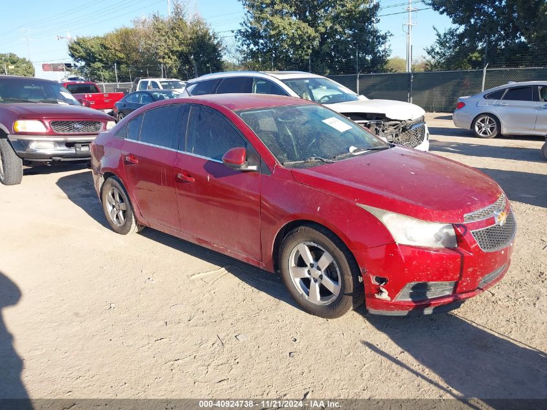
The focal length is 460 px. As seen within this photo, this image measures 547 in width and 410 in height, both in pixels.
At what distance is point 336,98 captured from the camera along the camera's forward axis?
29.8ft

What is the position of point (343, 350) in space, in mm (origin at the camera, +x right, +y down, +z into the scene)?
(486, 1018, 3243)

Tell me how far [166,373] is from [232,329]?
25.6 inches

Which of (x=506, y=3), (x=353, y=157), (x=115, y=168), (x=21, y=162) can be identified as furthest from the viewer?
(x=506, y=3)

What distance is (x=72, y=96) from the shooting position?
10208 mm

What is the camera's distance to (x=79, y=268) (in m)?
4.83

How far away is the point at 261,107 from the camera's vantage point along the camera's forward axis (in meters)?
4.49

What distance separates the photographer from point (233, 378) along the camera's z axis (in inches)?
118

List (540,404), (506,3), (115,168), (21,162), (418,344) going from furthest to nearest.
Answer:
(506,3) → (21,162) → (115,168) → (418,344) → (540,404)

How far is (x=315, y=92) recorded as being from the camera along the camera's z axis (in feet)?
30.0

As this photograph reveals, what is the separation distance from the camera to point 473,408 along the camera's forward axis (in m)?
2.64

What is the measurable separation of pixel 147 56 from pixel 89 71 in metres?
9.19

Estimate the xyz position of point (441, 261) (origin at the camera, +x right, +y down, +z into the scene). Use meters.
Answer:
(1.13, 0.38, 3.13)

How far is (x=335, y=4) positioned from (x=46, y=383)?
29241mm

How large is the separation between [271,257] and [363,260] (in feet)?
2.92

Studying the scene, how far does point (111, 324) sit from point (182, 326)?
584 mm

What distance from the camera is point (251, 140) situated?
4.01 m

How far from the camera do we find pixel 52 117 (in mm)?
8216

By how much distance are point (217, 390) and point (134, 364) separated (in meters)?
0.67

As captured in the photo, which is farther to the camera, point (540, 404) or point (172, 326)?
point (172, 326)

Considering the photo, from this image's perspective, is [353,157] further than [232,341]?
Yes

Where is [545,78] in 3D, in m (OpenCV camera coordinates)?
(9.66, -4.51, 16.51)

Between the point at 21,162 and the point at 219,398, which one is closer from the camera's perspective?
the point at 219,398
